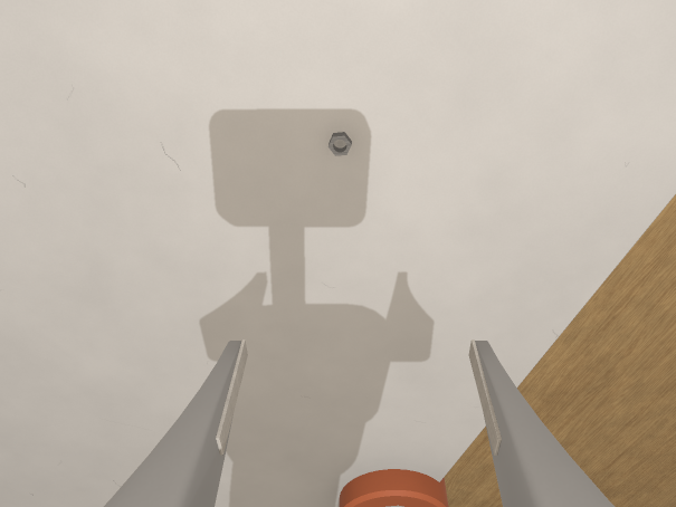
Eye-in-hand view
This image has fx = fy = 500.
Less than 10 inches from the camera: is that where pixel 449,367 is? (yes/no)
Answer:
No.
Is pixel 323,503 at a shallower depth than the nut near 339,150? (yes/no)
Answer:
No.
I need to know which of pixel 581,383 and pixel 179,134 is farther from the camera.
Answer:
Pixel 581,383.
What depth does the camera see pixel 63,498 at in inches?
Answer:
17.1 inches.
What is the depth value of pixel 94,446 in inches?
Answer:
15.3 inches.
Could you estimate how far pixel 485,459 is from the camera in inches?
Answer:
57.2 inches.
